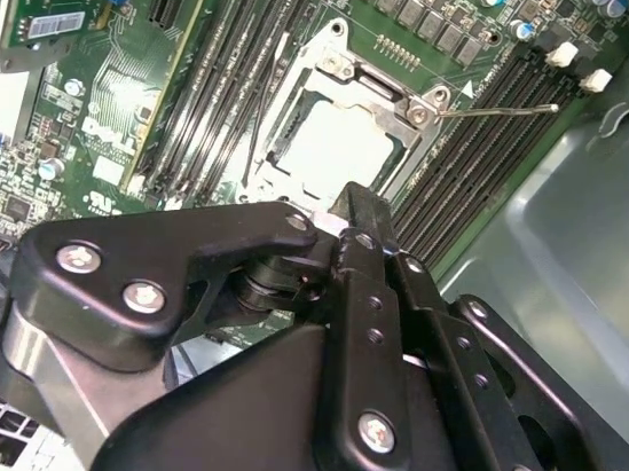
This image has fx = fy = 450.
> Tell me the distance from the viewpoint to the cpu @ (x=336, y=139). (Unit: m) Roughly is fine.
Approx. 0.22 m
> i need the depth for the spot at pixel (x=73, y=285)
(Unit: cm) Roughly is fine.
Approx. 7 cm
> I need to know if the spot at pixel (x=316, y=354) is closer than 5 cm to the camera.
No
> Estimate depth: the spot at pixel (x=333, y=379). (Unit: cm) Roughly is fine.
Approx. 7 cm
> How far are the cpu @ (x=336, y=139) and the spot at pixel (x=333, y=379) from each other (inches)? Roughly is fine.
Approx. 6 in
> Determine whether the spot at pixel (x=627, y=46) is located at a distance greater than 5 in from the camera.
Yes
